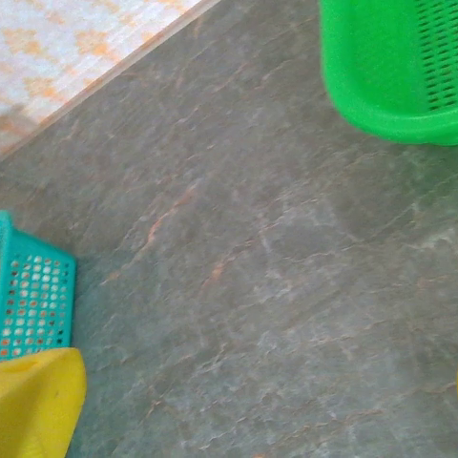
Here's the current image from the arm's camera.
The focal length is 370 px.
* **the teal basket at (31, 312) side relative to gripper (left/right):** Left.
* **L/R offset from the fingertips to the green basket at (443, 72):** 13.5 centimetres right.
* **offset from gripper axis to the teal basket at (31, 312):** 27.7 centimetres left, 20.5 centimetres down.
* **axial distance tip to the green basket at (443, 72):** 24.5 centimetres.
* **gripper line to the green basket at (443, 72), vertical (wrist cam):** 5.4 centimetres up.
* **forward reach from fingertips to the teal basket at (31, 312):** 27.3 centimetres.
